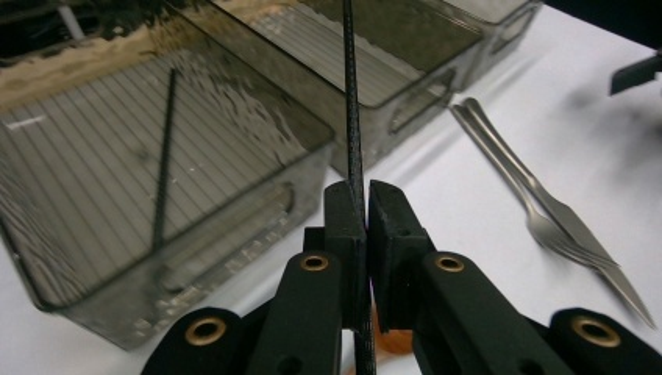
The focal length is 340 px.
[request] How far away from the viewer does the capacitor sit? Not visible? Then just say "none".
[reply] none
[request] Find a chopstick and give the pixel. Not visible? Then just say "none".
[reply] (352, 100)
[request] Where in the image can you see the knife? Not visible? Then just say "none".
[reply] (623, 285)
